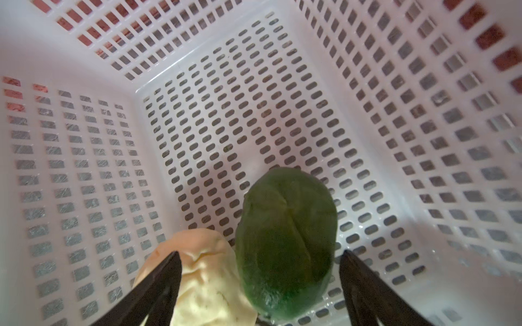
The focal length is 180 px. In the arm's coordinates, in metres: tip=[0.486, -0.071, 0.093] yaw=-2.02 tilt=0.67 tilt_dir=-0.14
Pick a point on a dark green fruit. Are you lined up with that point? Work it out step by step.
Dark green fruit: at (284, 242)
Going straight down, the gripper lands at: (256, 262)
Gap right in the image ≈ 0.015 m
Gap up in the image ≈ 0.010 m
Image right, in the arm's axes = (cos(yaw), sin(yaw)) = (cos(-2.02), sin(-2.02)) = (-0.434, -0.901)
Image up, in the arm's axes = (-sin(yaw), cos(yaw)) = (0.901, -0.434)
Move = gap right × image right + gap up × image up = 0.015 × (-0.434, -0.901) + 0.010 × (0.901, -0.434) = (0.003, -0.018) m
Target = tip + move = (0.486, -0.071) + (0.003, -0.018) = (0.489, -0.089) m
Length of the move = √(0.003² + (-0.018)²) = 0.018 m
Lined up (within 0.02 m)? 0.018 < 0.02, so yes
